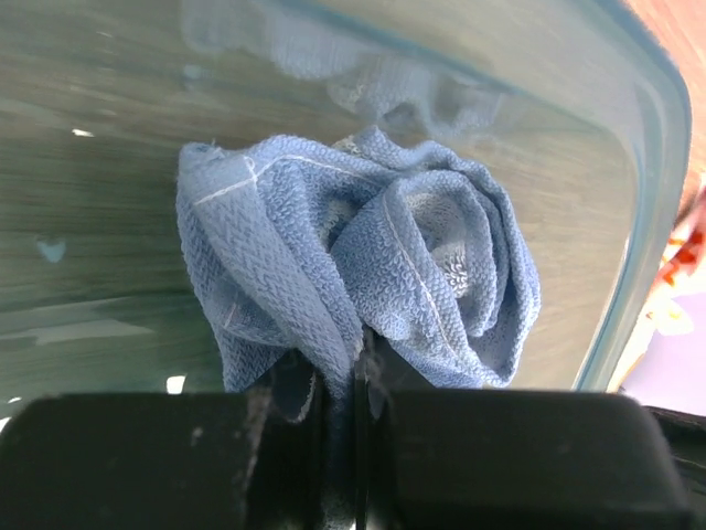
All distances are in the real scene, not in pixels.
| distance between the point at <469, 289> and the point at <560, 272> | 22.3cm |
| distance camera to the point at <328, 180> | 11.0cm |
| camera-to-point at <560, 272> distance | 31.2cm |
